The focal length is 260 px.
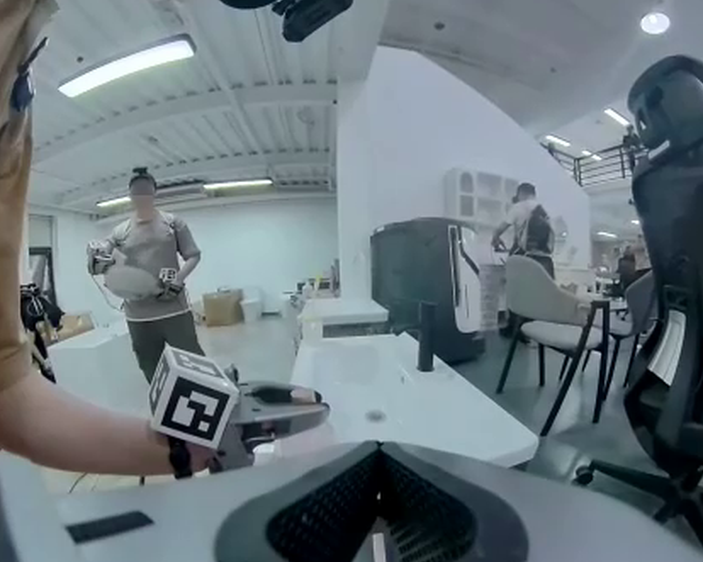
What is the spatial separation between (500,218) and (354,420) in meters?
3.129

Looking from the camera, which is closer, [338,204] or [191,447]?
[191,447]

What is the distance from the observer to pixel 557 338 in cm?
90.3

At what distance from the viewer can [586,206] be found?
3.123 m

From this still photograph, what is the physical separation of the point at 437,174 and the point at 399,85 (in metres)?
1.163

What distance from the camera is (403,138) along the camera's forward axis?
2695 mm

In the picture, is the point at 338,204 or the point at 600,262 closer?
the point at 338,204

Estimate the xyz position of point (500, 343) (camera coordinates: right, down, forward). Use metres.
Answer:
(1.395, 0.566, 2.109)

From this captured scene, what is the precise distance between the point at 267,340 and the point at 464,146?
3696mm

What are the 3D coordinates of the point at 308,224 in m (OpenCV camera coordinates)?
(-0.854, -1.108, 5.086)

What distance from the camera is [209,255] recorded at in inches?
191.38

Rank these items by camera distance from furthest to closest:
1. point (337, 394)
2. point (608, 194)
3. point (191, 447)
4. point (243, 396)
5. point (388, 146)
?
point (608, 194)
point (388, 146)
point (337, 394)
point (243, 396)
point (191, 447)

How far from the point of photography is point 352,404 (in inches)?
19.14

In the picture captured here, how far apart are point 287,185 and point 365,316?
4330 mm

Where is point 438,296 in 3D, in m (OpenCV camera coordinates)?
(0.578, 0.093, 1.632)

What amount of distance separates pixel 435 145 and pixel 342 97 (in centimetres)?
125.7

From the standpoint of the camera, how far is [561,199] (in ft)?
9.837

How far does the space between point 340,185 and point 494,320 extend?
7.131ft

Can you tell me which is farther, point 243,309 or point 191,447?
point 243,309

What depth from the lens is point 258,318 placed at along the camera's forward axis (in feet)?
16.890

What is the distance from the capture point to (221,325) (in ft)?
16.114

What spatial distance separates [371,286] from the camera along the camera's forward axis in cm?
207.4

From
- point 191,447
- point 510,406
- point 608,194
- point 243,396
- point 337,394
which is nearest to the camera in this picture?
point 191,447
